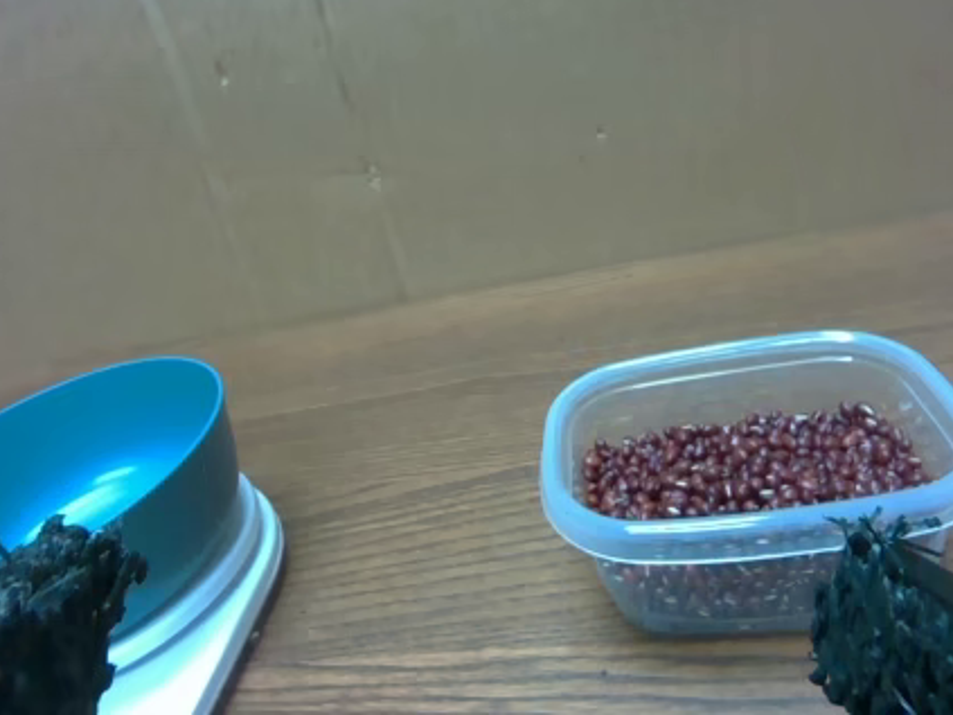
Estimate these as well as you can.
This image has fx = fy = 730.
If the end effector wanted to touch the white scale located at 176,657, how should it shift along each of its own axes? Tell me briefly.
Go 13.3 cm left, 19.6 cm down and 14.8 cm forward.
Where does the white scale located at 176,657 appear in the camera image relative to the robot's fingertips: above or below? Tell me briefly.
The white scale located at 176,657 appears below the robot's fingertips in the camera image.
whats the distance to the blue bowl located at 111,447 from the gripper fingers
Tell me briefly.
37.8 cm from the fingertips.
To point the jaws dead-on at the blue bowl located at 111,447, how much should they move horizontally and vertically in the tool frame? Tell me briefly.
The gripper should go 21.0 cm left and 17.1 cm down.
